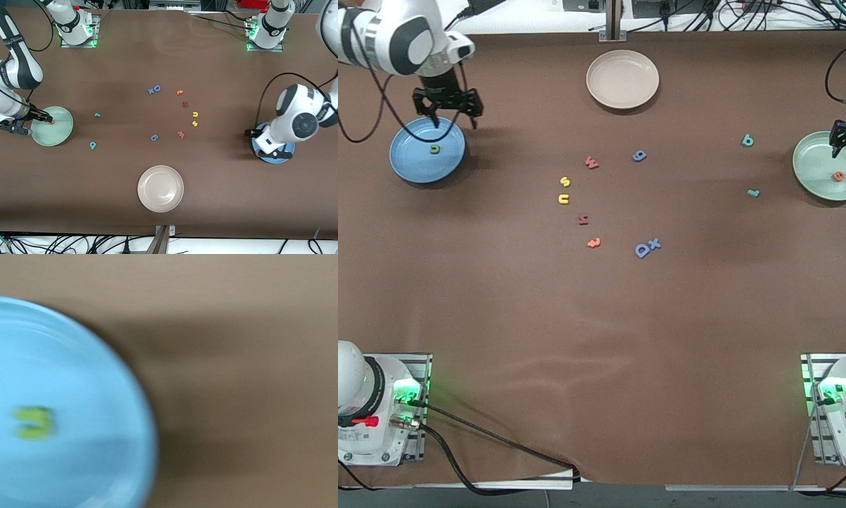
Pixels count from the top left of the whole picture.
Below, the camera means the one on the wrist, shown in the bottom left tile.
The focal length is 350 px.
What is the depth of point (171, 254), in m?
0.226
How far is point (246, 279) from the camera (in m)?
0.231
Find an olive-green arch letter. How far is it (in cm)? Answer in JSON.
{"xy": [33, 422], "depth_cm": 25.1}
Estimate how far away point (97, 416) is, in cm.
25.1
